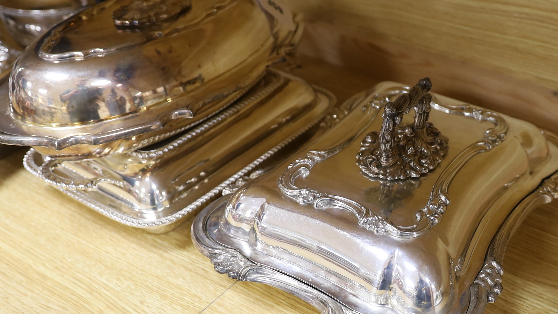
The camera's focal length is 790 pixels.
(1) please estimate depth for the domed dish cover at (392, 216)
[millimeters] Digits only.
Solution: 553
(2) Work out how far the floral scroll handle at (404, 140) is from the camera's viewpoint. [millimeters] Digits only.
Solution: 595
(3) Can you tell how far the rectangular silver tray at (197, 157) is from the camera in millimeters? Digits only.
Solution: 655
(4) I'd like the distance from the camera to the spot at (548, 280). [millimeters] Digits only.
Solution: 616
(5) How far back from the lens is the spot at (125, 87) in millimeters? Digits only.
Solution: 591
